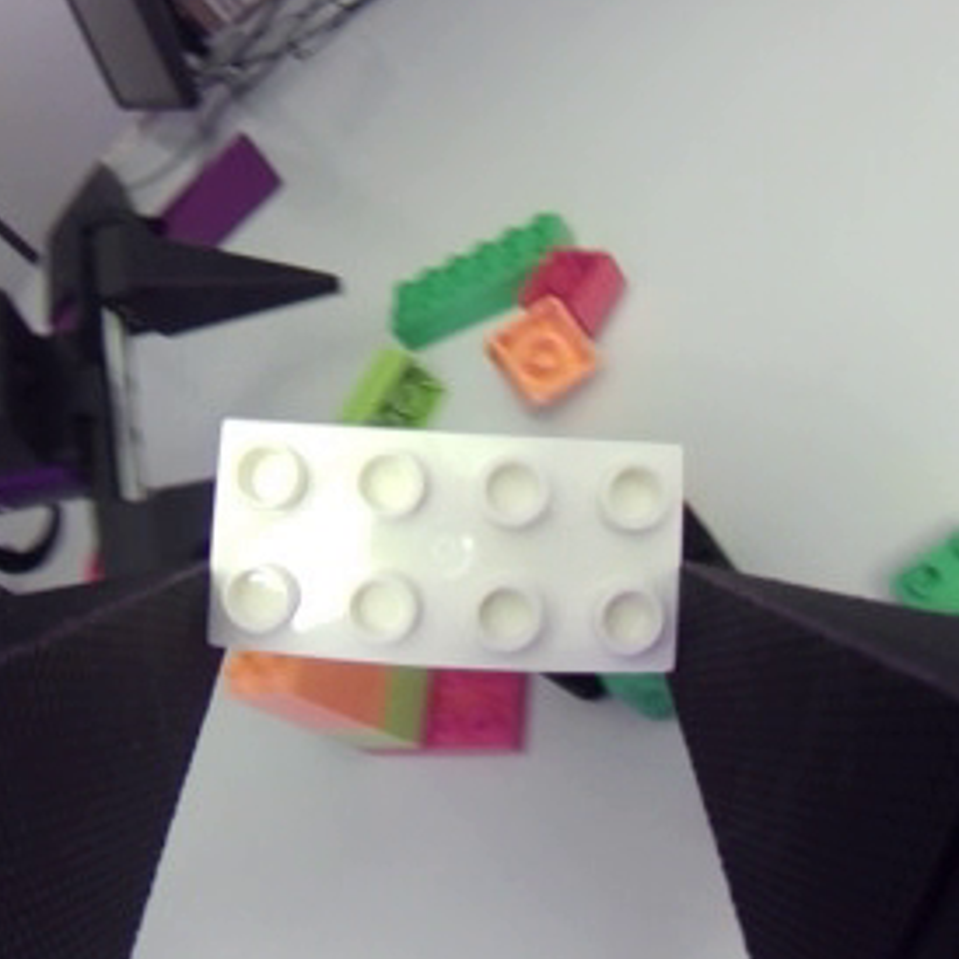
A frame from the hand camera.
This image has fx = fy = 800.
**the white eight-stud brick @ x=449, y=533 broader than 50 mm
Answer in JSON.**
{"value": false}

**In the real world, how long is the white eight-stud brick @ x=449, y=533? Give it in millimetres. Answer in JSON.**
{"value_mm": 68}

